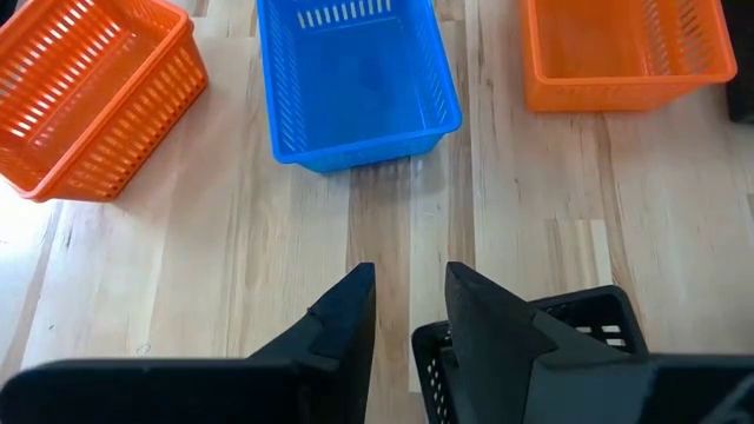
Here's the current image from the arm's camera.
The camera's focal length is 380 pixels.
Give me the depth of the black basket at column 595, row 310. about 20.6 cm
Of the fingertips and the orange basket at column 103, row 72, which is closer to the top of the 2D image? the orange basket at column 103, row 72
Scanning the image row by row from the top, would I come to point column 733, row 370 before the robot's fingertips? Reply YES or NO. NO
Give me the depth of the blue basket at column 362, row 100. about 30.1 cm
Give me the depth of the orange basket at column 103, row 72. about 32.2 cm
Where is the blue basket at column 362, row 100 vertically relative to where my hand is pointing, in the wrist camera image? up: 3.8 cm
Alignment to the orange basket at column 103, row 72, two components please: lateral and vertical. left: 24.8 cm / up: 6.1 cm
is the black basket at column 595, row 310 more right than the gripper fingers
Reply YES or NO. YES
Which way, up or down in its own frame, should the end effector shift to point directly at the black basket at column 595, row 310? down
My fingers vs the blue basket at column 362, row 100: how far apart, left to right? left: 2.5 cm
